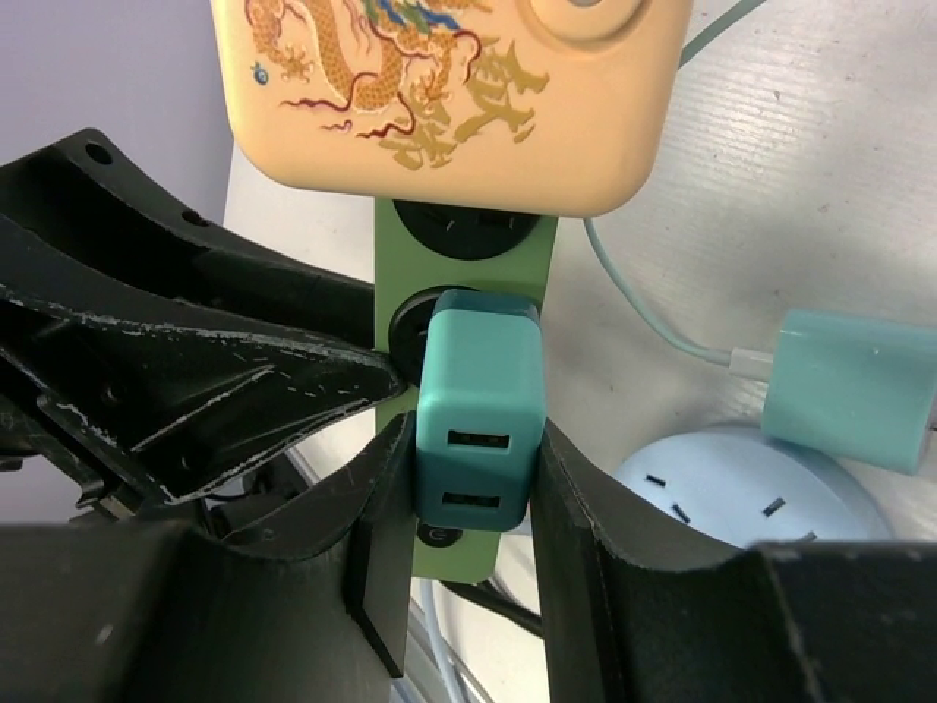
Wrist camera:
Measure longest side of the teal USB plug. No need to be exact.
about 6 cm

how wide would u say the teal USB plug is
No need to be exact.
about 3 cm

Seen from the camera, which is farther off, the teal USB plug or the beige adapter?
the teal USB plug

Tell me how far it is between the teal USB plug at (472, 425) and the beige adapter at (447, 88). No need to be exact.
about 6 cm

